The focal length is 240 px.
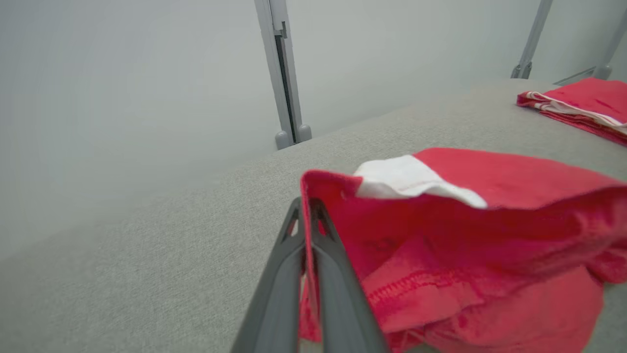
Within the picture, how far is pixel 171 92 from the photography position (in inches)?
20.99

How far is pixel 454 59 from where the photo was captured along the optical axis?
0.819 meters

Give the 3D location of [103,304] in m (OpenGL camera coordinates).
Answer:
(-0.190, -0.104, -0.207)

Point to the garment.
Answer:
(466, 236)

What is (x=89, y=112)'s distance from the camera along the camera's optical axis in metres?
0.484

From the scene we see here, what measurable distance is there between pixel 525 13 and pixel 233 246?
49.22 inches

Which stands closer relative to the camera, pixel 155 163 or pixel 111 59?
pixel 111 59

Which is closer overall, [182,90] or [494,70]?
[182,90]

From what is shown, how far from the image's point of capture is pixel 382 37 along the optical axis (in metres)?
0.672

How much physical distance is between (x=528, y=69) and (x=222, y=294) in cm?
136.6

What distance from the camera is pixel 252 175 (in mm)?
340

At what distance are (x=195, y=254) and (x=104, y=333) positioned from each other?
0.090 m

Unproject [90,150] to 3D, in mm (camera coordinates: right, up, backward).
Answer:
(-506, 86, -523)

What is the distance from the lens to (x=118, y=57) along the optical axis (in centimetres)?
45.7

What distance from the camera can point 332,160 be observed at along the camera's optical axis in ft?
1.098

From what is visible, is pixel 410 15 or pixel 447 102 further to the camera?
pixel 410 15

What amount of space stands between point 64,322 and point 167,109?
0.477 meters

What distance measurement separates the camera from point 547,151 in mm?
295
